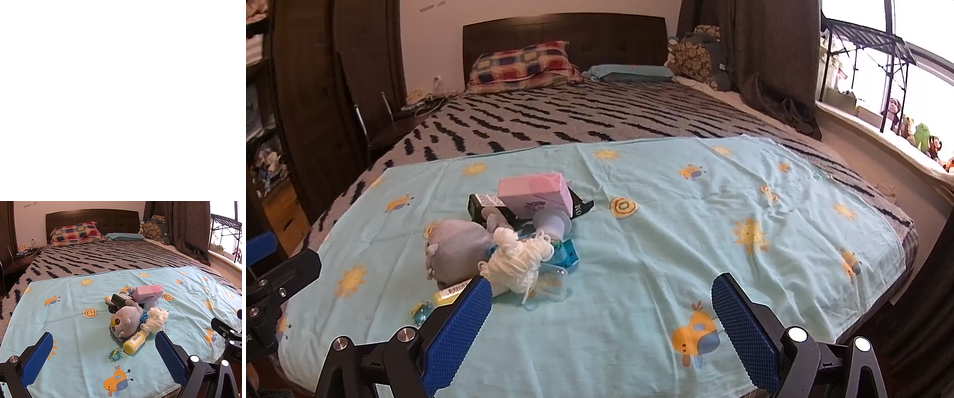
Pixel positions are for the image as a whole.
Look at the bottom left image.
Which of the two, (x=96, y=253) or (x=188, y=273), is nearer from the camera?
(x=188, y=273)

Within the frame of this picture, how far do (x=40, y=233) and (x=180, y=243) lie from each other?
6.349 feet

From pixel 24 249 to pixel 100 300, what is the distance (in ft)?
5.880

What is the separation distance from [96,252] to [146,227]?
121.8cm

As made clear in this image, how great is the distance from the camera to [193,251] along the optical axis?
3.989 feet

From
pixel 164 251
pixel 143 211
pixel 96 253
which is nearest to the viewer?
pixel 96 253

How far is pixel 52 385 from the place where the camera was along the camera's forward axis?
0.175 m

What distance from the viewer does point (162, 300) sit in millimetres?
442

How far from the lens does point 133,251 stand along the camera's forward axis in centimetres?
106.2

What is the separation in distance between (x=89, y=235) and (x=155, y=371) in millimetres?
1546

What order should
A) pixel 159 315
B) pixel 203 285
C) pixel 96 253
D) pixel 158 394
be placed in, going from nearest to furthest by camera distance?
pixel 158 394 < pixel 159 315 < pixel 203 285 < pixel 96 253

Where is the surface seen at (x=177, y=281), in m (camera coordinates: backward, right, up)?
(-0.581, 0.284, 0.087)

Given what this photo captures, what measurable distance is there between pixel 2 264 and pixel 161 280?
1.541 metres

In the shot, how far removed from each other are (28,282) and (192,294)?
0.790 m

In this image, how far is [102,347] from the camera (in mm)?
270

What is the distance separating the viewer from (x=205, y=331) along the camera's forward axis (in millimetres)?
306

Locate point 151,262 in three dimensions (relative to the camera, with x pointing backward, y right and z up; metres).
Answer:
(-0.818, 0.215, 0.251)

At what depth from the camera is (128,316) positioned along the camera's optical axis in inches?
10.27

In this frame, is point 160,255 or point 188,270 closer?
point 188,270

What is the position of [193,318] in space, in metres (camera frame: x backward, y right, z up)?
(-0.346, 0.231, -0.060)

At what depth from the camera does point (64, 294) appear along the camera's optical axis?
1.454 ft

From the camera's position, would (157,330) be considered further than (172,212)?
No

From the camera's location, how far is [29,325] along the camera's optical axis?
11.49 inches
